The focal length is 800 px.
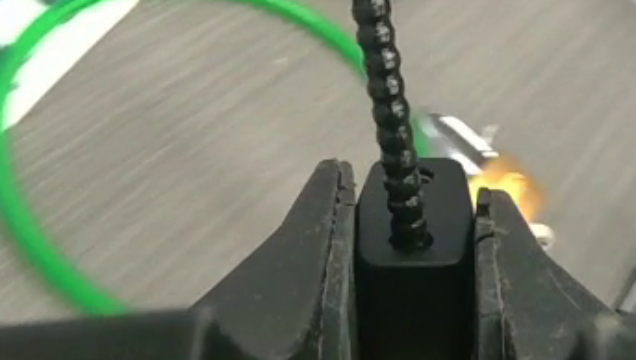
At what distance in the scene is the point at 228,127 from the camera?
52.7 centimetres

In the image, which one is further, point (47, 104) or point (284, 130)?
point (284, 130)

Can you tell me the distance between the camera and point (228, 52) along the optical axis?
1.818ft

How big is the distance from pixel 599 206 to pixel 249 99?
0.931ft

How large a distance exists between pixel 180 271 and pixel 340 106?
166 millimetres

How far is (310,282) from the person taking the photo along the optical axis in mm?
93

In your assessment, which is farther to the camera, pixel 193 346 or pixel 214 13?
pixel 214 13

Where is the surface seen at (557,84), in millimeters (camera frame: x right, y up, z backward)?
(203, 80, -657)

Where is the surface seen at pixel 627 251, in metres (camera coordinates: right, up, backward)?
(0.240, -0.056, -0.600)

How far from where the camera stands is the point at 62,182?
475 mm

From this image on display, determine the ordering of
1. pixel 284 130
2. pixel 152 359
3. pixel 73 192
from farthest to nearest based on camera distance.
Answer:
pixel 284 130
pixel 73 192
pixel 152 359

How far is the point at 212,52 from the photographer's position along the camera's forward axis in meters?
0.549

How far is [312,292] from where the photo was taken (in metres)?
0.090

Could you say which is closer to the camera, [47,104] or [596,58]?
[47,104]

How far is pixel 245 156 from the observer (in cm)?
52.2

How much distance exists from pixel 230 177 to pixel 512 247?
1.348 feet

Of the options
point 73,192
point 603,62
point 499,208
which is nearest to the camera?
point 499,208

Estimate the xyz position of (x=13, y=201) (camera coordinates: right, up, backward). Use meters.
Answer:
(-0.155, -0.010, -0.448)

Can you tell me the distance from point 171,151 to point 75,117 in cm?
5.8

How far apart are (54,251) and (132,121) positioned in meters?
0.097

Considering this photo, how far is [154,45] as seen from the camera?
0.536m

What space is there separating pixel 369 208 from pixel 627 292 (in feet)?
1.688

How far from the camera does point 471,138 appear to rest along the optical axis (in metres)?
0.589
